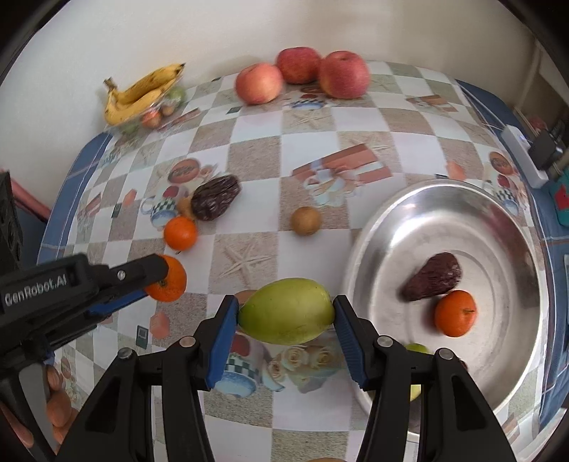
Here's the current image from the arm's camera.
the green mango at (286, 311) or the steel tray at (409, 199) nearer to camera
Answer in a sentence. Of the green mango at (286, 311) and the steel tray at (409, 199), nearest the camera position is the green mango.
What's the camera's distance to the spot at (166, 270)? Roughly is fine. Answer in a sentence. From the viewpoint of this photo, the spot at (166, 270) is 13 centimeters away.
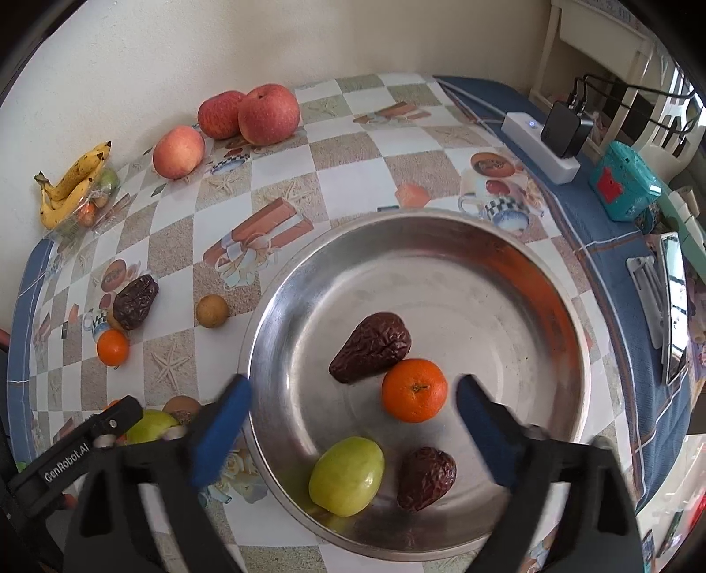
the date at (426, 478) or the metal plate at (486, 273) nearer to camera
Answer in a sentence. Of the date at (426, 478) and the metal plate at (486, 273), nearest the camera position is the date.
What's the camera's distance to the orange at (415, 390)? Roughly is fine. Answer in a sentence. From the viewpoint of this photo, the orange at (415, 390) is 14 centimeters away.
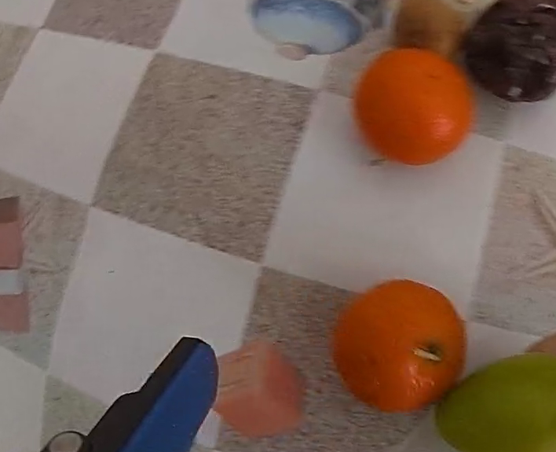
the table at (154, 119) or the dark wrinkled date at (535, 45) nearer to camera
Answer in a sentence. Of the table at (154, 119) and the dark wrinkled date at (535, 45), nearest the camera position is the dark wrinkled date.
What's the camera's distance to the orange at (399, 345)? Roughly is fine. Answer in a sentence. From the viewpoint of this photo, the orange at (399, 345) is 11 centimeters away.
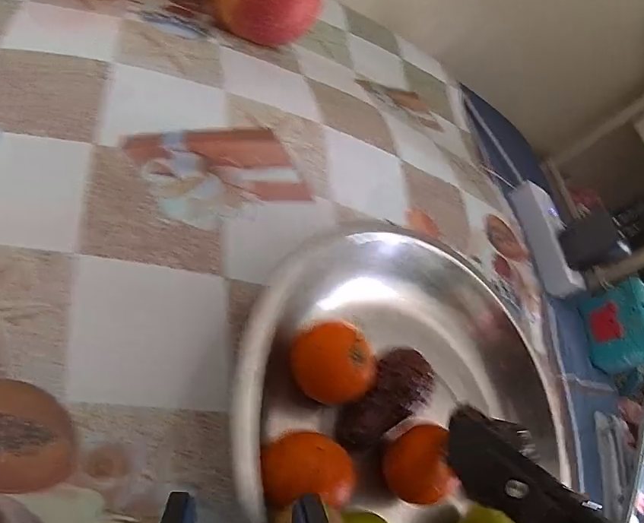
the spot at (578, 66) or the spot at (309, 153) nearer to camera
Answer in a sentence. Of the spot at (578, 66) and the spot at (309, 153), nearest the camera position is the spot at (309, 153).
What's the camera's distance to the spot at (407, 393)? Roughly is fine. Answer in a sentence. From the viewpoint of this photo, the spot at (407, 393) is 20 centimeters away.
